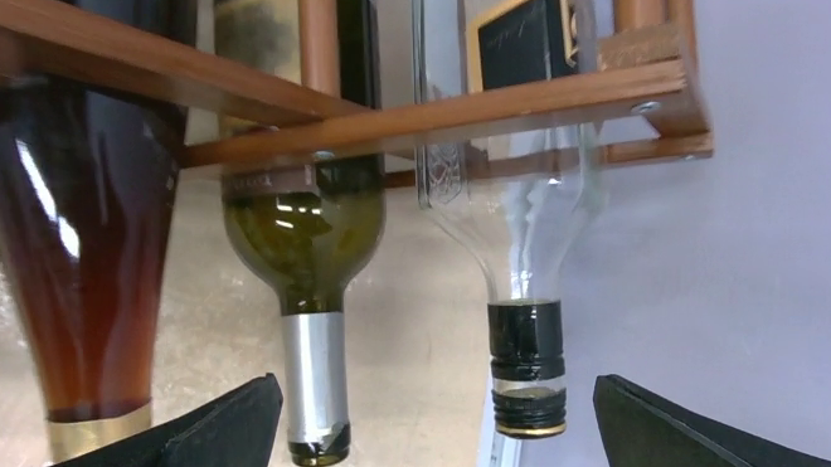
> Sideways adjustment for the wine bottle at (73, 141)? Give it in centimeters. Roughly is fine. Return JSON. Use signs: + is left.
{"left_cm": 10}
> how far do the fingers have to go forward to get to the wine bottle at (73, 141)
Give it in centimeters. Roughly is fine. Return JSON.
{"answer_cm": 5}
